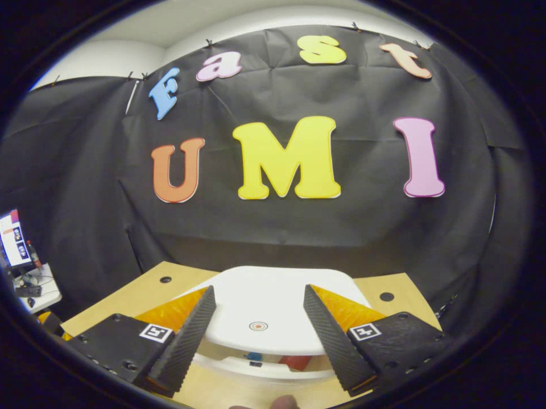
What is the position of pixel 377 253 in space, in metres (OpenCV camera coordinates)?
(0.377, 0.190, 0.546)

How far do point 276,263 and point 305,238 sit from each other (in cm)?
16.5

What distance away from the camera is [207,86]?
0.611 meters

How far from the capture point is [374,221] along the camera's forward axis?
1.722ft

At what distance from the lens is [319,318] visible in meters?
0.102

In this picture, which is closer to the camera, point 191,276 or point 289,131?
point 289,131

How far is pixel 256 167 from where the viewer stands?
61.8cm

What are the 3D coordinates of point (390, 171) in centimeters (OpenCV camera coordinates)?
(37.4, -12.2, 47.9)

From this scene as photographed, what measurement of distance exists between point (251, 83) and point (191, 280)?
3.125ft

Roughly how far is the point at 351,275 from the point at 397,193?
382 millimetres

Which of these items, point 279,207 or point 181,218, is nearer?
point 279,207

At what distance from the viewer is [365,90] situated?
45.5 cm

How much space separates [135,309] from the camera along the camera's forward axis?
1.304 feet

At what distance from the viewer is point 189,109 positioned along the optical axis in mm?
651

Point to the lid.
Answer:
(281,284)

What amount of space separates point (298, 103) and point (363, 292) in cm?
78.7

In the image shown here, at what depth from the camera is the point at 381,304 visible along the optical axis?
429 millimetres

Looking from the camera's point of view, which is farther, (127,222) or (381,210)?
(127,222)

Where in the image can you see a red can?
(296, 360)
